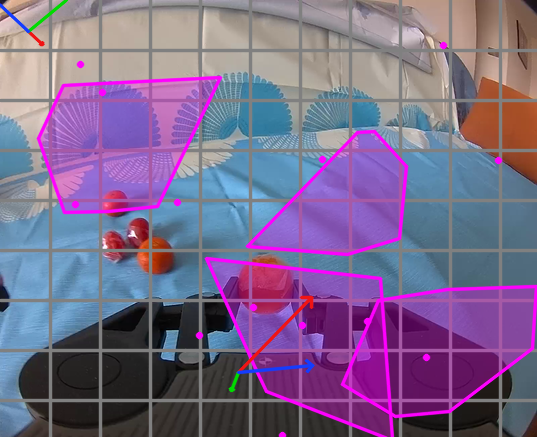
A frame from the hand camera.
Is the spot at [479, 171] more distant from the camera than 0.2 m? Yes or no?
yes
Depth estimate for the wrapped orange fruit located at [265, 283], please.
0.125 m
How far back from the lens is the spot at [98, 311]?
0.179 m
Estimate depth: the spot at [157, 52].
0.382 m
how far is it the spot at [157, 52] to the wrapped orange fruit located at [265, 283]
0.505 m
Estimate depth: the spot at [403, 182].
0.404 m
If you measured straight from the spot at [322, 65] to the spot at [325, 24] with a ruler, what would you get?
0.117 m
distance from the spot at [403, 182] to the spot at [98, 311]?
0.483 m
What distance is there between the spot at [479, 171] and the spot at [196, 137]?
0.731 m
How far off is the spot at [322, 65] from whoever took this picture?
0.522 m
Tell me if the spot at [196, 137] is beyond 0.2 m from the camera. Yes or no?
yes
